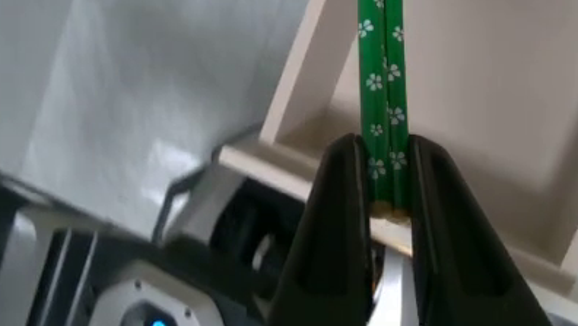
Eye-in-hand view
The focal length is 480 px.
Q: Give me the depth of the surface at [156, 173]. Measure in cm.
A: Maybe 121.4 cm.
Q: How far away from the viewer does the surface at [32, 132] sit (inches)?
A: The camera is 53.6 in from the surface at [32, 132].
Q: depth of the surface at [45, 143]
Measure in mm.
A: Depth: 1352 mm.
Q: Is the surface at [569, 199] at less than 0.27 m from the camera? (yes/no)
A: No.
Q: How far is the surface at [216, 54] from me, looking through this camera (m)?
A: I'd say 1.109 m.
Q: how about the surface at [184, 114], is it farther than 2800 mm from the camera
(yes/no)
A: No.
